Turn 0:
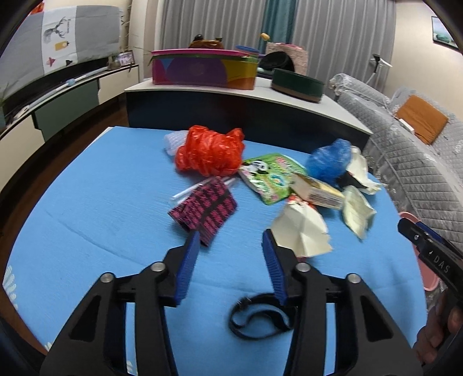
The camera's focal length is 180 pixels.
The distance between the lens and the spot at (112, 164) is 27 cm.
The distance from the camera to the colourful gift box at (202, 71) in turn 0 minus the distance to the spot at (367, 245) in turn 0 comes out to 11 cm.
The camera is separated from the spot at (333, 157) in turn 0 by 23 cm.
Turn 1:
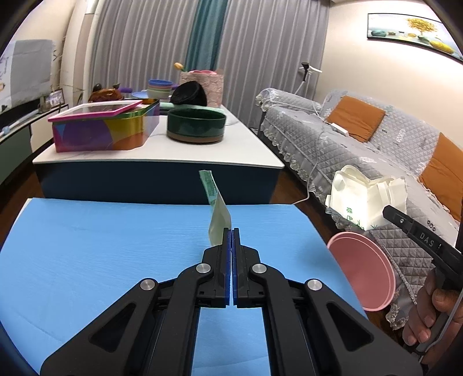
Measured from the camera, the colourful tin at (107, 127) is 26 cm away.
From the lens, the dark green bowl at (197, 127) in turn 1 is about 35 cm away.
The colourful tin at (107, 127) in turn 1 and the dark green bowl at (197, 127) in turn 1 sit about 19 cm from each other.
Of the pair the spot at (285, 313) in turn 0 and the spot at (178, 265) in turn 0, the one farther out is the spot at (285, 313) in turn 0.
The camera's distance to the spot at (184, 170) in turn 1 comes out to 31 cm.
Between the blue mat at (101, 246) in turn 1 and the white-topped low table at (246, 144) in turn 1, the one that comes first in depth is the blue mat.
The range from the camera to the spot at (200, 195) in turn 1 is 35 cm.
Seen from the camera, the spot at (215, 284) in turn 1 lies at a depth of 7 cm.
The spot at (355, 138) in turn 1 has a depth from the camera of 110 cm.
